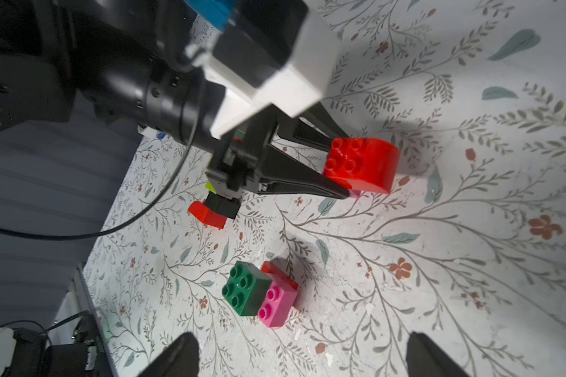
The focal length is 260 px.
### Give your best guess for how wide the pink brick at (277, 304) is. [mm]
24 mm.

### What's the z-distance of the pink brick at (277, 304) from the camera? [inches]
8 in.

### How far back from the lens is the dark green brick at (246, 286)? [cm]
21 cm.

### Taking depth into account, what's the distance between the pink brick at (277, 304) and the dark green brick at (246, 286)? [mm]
29 mm.

